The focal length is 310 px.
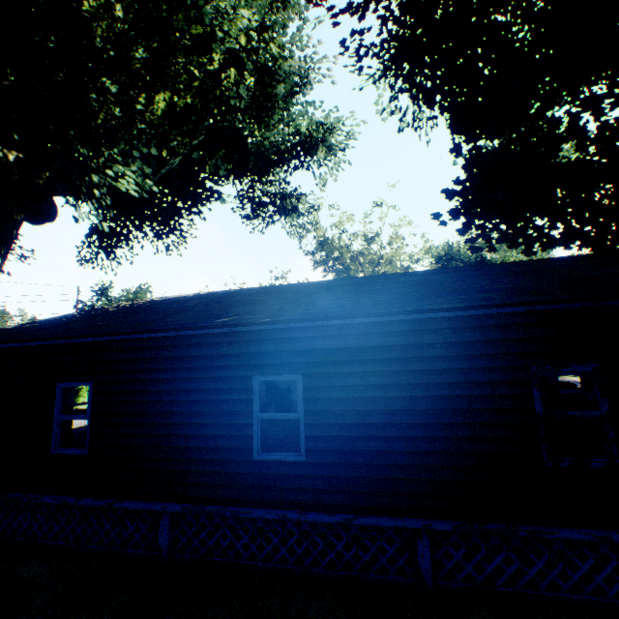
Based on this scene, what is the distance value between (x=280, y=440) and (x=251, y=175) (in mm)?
25153

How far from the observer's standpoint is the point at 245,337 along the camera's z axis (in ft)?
21.3

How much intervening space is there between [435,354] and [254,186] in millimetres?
28908

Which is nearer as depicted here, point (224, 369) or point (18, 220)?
point (224, 369)

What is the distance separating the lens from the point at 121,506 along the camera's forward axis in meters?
6.43

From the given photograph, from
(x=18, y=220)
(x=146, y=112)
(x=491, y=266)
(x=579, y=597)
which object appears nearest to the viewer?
(x=579, y=597)

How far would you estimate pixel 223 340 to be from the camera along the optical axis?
659 cm

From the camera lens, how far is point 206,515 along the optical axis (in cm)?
619

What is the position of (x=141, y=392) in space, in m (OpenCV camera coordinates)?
(-3.72, 1.83, 6.86)

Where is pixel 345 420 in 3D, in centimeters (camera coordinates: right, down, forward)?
(68, 207, 579)

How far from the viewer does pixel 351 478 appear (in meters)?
5.62

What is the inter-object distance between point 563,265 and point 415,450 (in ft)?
20.2

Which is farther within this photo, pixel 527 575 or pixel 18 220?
pixel 18 220

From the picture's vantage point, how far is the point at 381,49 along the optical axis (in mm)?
7293

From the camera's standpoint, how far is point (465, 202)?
32.5 ft

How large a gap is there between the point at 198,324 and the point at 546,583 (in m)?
6.95

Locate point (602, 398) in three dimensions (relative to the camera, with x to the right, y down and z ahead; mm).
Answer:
(4679, 1431, 4949)

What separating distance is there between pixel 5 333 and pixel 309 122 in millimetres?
26634

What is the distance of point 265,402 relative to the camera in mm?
16422

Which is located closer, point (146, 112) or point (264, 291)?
point (264, 291)

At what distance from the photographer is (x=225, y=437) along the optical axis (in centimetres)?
626

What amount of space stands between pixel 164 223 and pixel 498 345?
30.7 meters

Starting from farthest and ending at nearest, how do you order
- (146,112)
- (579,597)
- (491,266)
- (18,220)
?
(18,220)
(146,112)
(491,266)
(579,597)
